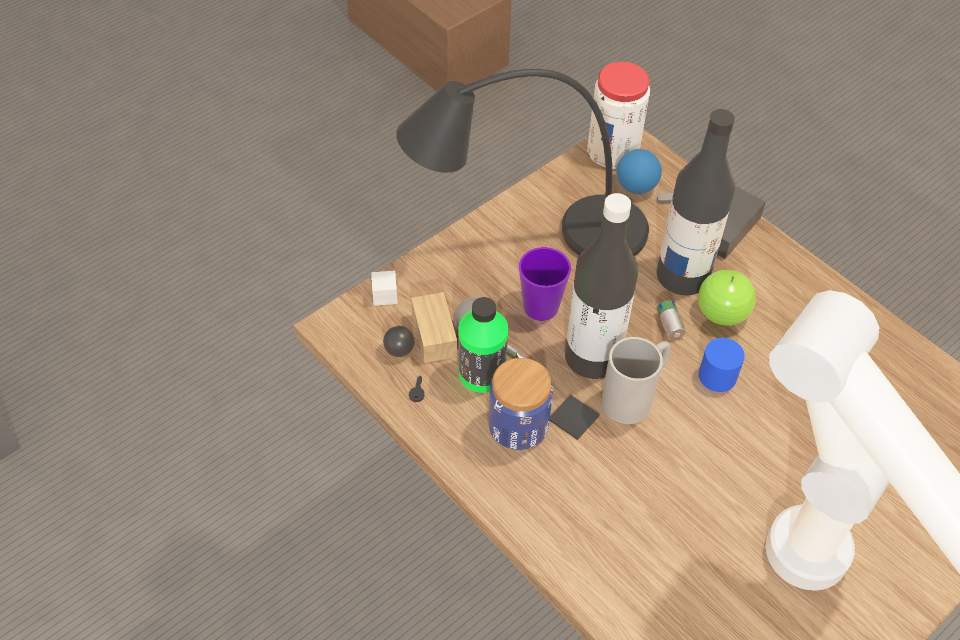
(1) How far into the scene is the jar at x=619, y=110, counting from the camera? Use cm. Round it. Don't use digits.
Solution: one hundred sixty-five centimetres
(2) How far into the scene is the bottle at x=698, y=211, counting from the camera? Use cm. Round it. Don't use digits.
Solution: one hundred forty-seven centimetres
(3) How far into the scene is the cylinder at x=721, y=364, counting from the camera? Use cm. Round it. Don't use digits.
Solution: one hundred forty-seven centimetres
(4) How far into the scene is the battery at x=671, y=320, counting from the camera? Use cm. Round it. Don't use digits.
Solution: one hundred fifty-five centimetres
